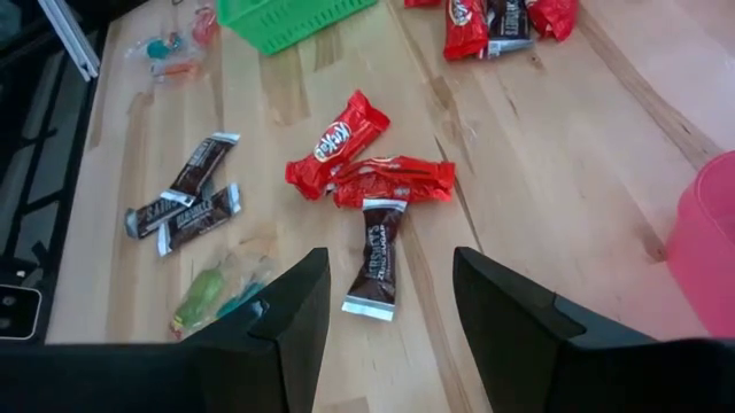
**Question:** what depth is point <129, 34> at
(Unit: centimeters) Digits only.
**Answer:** 49.2

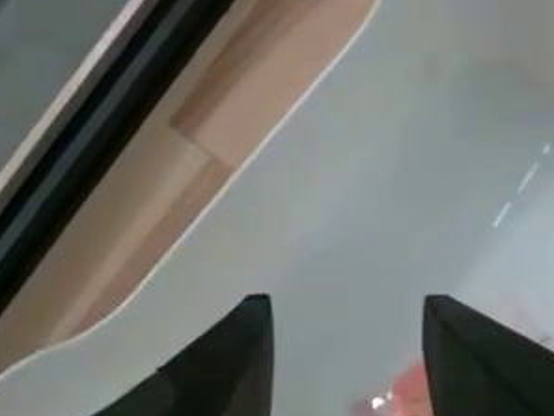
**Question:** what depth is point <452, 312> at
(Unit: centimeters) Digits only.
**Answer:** 9.5

